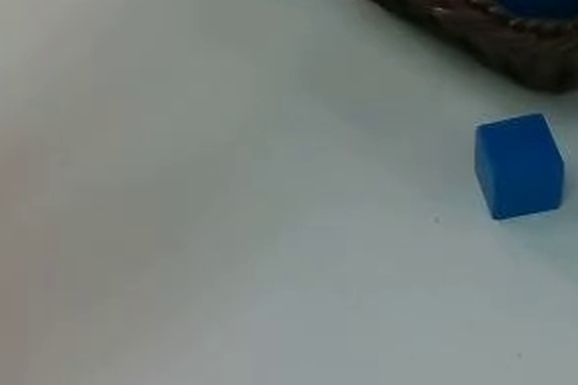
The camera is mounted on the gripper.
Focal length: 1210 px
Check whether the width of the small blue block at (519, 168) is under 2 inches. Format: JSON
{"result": true}
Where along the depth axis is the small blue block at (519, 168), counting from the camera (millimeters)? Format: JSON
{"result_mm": 482}
